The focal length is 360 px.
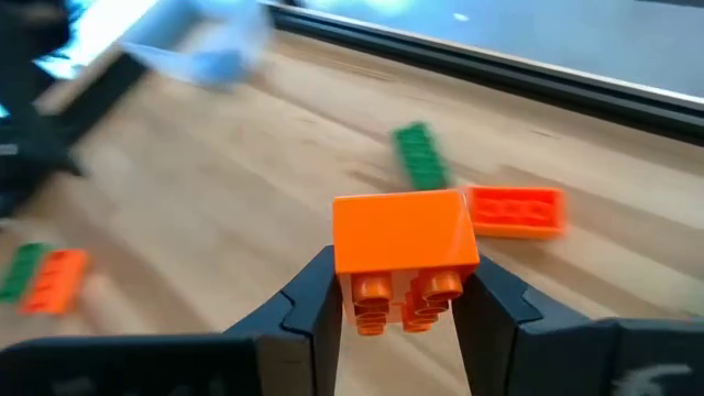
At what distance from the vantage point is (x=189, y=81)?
481 mm

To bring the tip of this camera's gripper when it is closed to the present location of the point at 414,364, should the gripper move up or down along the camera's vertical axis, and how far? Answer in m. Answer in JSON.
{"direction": "down", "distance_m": 0.096}

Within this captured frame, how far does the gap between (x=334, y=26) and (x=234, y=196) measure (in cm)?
24.0

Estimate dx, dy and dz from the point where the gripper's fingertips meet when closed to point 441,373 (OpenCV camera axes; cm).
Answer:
(4.5, 9.9, 13.0)

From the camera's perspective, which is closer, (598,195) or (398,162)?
(598,195)

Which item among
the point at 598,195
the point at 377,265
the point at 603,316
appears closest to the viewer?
the point at 377,265

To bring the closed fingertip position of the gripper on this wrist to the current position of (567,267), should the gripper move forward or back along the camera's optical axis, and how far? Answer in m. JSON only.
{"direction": "forward", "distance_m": 0.138}

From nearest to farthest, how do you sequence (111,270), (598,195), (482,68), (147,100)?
1. (598,195)
2. (482,68)
3. (111,270)
4. (147,100)

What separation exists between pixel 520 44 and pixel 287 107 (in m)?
0.25

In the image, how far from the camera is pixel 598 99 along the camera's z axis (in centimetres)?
29.1

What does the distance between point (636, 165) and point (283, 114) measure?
0.33m

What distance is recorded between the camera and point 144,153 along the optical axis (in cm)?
44.5

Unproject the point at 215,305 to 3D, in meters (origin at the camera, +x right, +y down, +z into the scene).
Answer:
(-0.126, 0.093, 0.314)

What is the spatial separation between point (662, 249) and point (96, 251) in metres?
0.52

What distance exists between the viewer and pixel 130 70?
539mm

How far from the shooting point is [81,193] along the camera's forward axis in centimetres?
44.6

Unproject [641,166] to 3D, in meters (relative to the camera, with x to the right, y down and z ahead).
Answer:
(0.211, -0.024, 0.264)

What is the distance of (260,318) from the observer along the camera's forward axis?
0.07m

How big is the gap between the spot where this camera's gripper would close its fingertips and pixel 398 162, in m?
0.23

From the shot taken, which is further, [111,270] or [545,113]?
[111,270]

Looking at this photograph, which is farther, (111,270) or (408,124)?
(111,270)

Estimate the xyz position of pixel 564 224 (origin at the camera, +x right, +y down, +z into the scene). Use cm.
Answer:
(15.1, 1.9, 26.0)

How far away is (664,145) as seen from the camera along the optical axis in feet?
0.87

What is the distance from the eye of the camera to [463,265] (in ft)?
0.26

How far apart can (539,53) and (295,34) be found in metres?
0.29

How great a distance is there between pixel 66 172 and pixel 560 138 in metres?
0.59

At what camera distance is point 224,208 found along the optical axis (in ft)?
1.19
